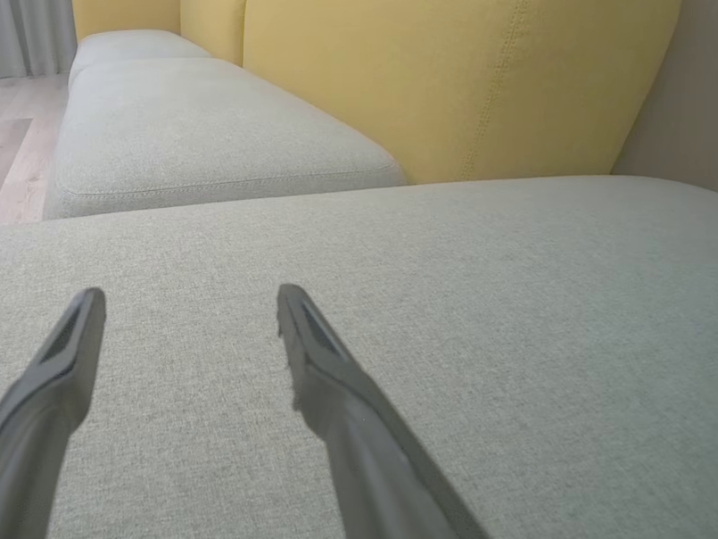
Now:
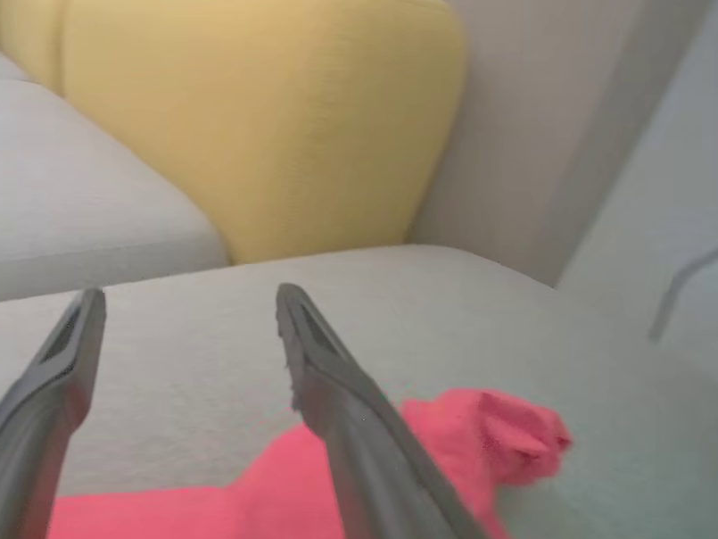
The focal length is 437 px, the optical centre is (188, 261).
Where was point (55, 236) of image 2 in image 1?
[262, 163]
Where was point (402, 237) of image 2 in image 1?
[606, 175]
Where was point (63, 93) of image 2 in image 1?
[243, 65]
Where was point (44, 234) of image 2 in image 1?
[253, 162]
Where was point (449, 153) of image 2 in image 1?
[665, 80]
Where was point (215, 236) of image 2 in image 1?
[397, 168]
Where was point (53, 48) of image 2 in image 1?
[235, 25]
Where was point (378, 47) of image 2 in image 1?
out of view
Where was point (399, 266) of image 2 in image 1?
[593, 184]
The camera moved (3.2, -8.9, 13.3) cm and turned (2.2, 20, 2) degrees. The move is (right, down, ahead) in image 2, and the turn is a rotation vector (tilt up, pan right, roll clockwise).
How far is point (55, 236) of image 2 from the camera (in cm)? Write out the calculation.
Match in image 1: (262, 163)
Lens distortion: small
With the camera's turn undone = (262, 163) rotated by (-2.2, -20, -2) degrees = (105, 180)
Shift in y = 180 - 236 = -56 px
Pixels from centre = 180 - 261 = -81 px
Depth = (focal length * move down - pixels from centre * move ahead) / shift = (437 * (-8.9) - (-81) * 13.3) / (-56) = (-3889.3 - (-1077.3)) / (-56) = -2812 / (-56) = 50.2 cm
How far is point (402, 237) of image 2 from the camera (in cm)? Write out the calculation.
Match in image 1: (606, 175)
Lens distortion: too large to triangulate
Estimated depth ≈ 74.3 cm
